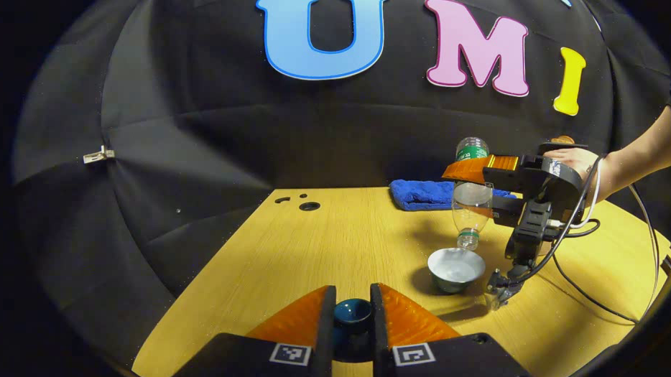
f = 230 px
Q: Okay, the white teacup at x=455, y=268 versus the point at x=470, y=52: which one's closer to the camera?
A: the white teacup at x=455, y=268
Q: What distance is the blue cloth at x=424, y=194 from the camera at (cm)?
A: about 55.8 cm
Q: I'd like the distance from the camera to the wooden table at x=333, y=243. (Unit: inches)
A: about 16.8 in
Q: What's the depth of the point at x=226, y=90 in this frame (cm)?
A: about 50.7 cm
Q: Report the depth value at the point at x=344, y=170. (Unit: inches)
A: about 25.9 in
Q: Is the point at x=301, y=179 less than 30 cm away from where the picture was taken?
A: no
